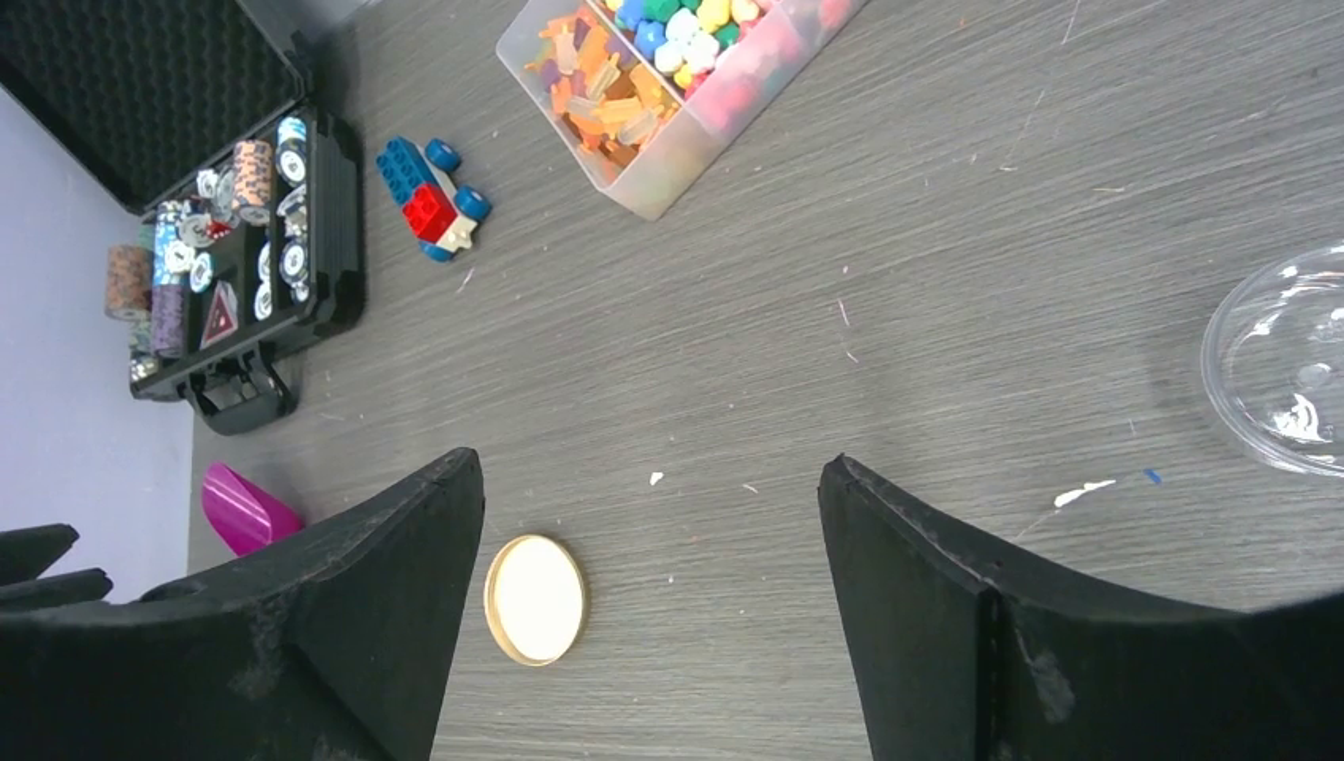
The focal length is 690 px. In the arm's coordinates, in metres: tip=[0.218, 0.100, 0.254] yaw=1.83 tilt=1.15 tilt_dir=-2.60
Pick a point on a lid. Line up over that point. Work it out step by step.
Lid: pixel (1271, 363)
Where the gripper would land: (904, 501)
Error right in the image ≈ 0.155 m
Error up in the image ≈ 0.055 m
Image right, in the arm's axes = (cos(yaw), sin(yaw)) = (cos(1.83), sin(1.83)) = (-0.256, 0.967)
Image up, in the arm's axes = (-sin(yaw), cos(yaw)) = (-0.967, -0.256)
Move = error right × image right + error up × image up = 0.155 × (-0.256, 0.967) + 0.055 × (-0.967, -0.256) = (-0.093, 0.136) m
Target = tip + move = (0.218, 0.100) + (-0.093, 0.136) = (0.125, 0.236) m
Length of the move = √((-0.093)² + 0.136²) = 0.165 m
Already lined up (within 0.02 m)? 0.165 ≥ 0.02, so no
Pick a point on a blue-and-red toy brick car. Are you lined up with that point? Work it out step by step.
Blue-and-red toy brick car: pixel (446, 210)
Where the gripper would land: (904, 501)
Error right in the image ≈ -0.313 m
Error up in the image ≈ 0.222 m
Image right, in the arm's axes = (cos(yaw), sin(yaw)) = (cos(1.83), sin(1.83)) = (-0.256, 0.967)
Image up, in the arm's axes = (-sin(yaw), cos(yaw)) = (-0.967, -0.256)
Move = error right × image right + error up × image up = -0.313 × (-0.256, 0.967) + 0.222 × (-0.967, -0.256) = (-0.135, -0.360) m
Target = tip + move = (0.218, 0.100) + (-0.135, -0.360) = (0.083, -0.260) m
Length of the move = √((-0.135)² + (-0.360)²) = 0.384 m
Lined up (within 0.02 m)? 0.384 ≥ 0.02, so no
